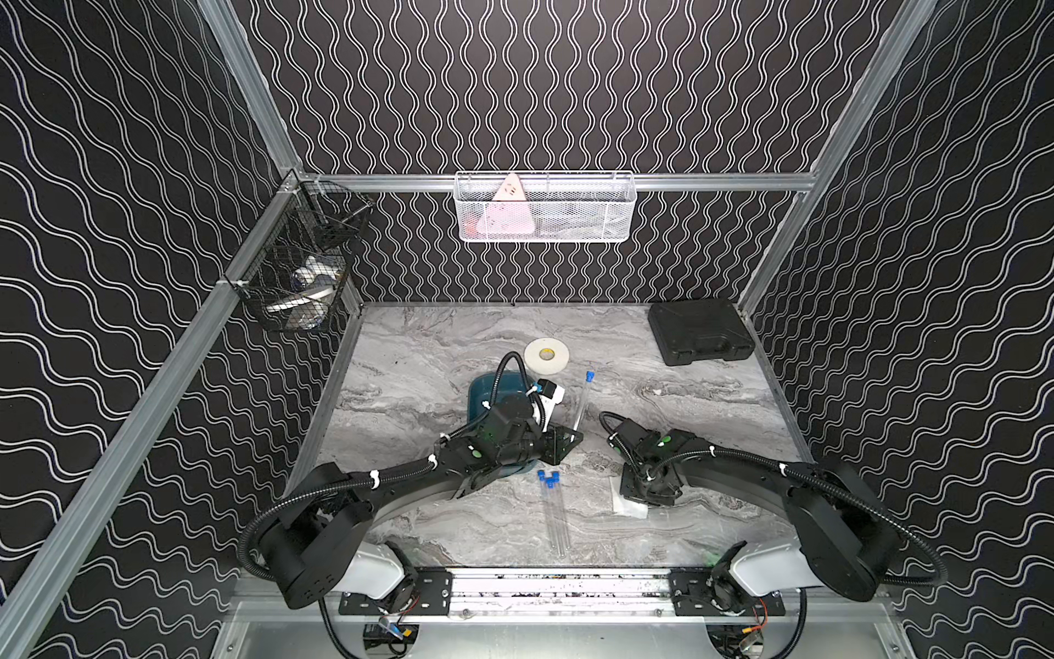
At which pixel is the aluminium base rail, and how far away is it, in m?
(472, 595), 0.768 m
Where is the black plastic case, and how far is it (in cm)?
(688, 330), 109.8 cm
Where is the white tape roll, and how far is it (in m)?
(547, 356), 1.109 m
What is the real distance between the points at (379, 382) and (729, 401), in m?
0.894
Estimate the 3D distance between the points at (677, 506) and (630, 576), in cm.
17.7
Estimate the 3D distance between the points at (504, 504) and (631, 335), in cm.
58.7
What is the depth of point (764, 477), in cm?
50.5
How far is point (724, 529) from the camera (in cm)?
83.8
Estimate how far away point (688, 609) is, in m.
0.741
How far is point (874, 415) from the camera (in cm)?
78.7
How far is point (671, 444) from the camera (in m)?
0.645
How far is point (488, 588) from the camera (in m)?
0.775
